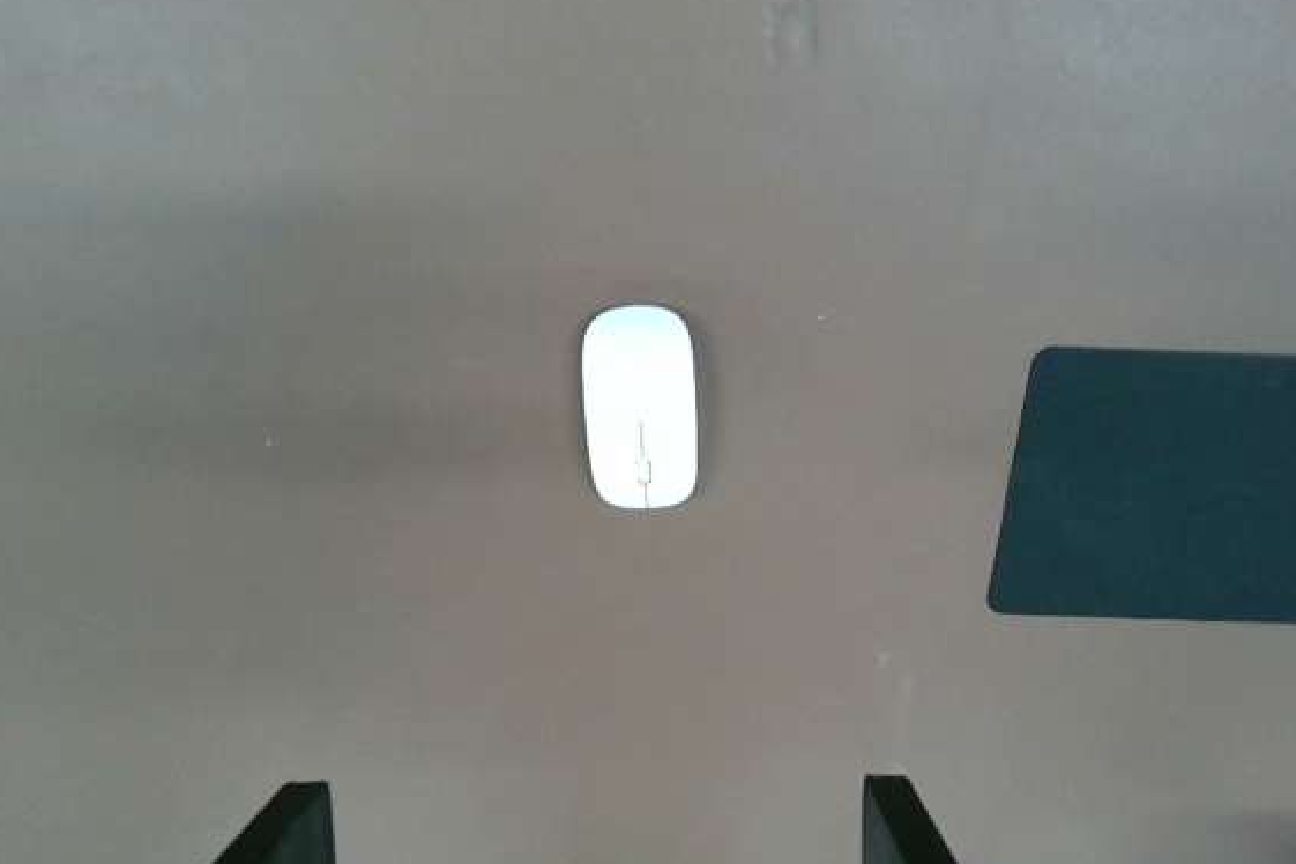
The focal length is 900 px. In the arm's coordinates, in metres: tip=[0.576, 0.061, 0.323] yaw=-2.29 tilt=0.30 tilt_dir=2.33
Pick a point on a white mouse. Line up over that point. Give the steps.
White mouse: pixel (638, 343)
Where the gripper would land: (653, 346)
Error right in the picture ≈ -0.007 m
Error up in the picture ≈ 0.002 m
Picture right, in the arm's axes = (cos(yaw), sin(yaw)) = (cos(-2.29), sin(-2.29)) = (-0.659, -0.752)
Picture up, in the arm's axes = (-sin(yaw), cos(yaw)) = (0.752, -0.659)
Move = error right × picture right + error up × picture up = -0.007 × (-0.659, -0.752) + 0.002 × (0.752, -0.659) = (0.006, 0.004) m
New position = tip + move = (0.576, 0.061) + (0.006, 0.004) = (0.582, 0.065) m
Distance to move = √(0.006² + 0.004²) = 0.007 m
Already lined up (within 0.02 m)? 0.007 < 0.02, so yes
